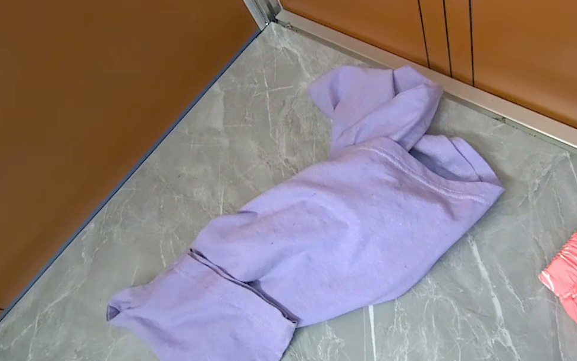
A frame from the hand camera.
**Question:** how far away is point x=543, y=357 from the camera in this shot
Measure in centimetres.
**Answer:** 30.7 cm

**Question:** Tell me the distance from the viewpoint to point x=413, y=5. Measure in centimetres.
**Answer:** 49.6 cm

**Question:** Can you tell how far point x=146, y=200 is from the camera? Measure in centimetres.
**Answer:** 63.6 cm

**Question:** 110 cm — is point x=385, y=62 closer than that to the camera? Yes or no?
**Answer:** Yes

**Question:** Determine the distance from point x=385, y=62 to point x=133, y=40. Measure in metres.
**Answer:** 0.372 m

